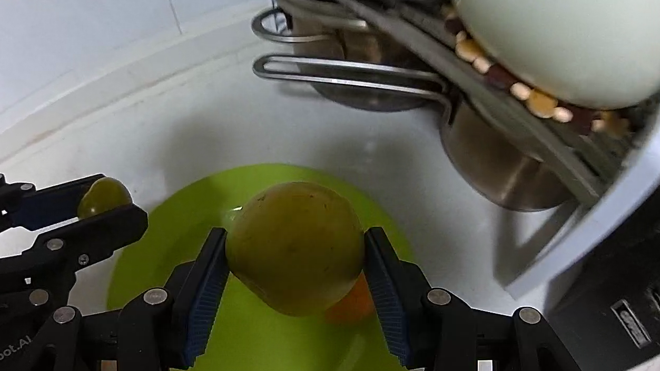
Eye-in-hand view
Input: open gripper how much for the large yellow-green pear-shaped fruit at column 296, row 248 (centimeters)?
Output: 4.6 cm
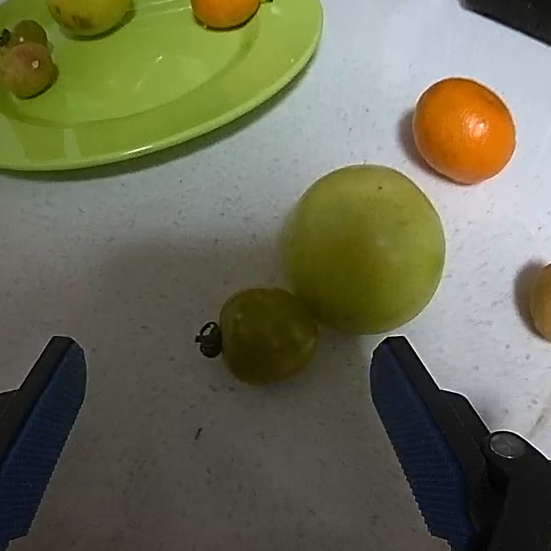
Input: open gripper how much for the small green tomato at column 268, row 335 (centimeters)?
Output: 2.8 cm
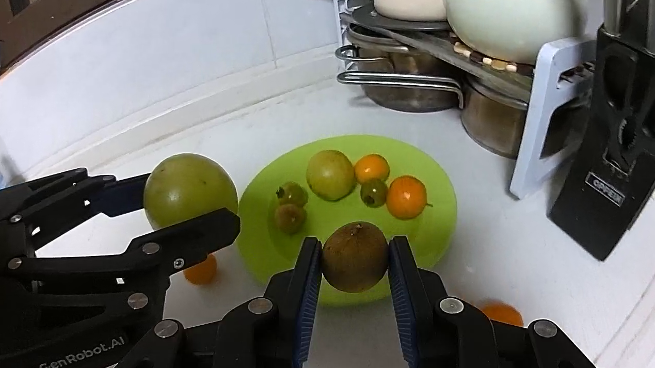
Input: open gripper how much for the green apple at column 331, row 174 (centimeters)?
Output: 4.8 cm
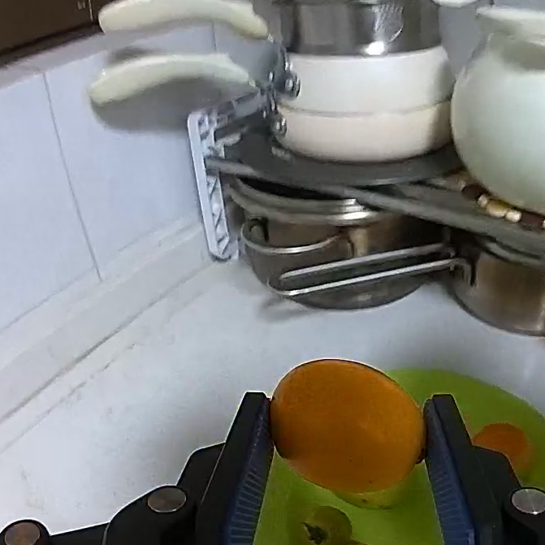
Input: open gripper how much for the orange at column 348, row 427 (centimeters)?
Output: 3.5 cm
